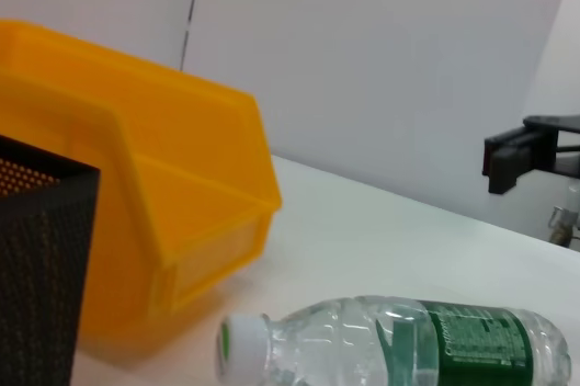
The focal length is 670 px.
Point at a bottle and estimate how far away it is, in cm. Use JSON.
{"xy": [383, 359], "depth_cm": 30.9}
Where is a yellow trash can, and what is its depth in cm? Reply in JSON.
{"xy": [188, 204], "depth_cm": 42.2}
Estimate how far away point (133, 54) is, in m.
0.712
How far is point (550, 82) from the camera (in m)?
2.369
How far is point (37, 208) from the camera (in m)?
0.211
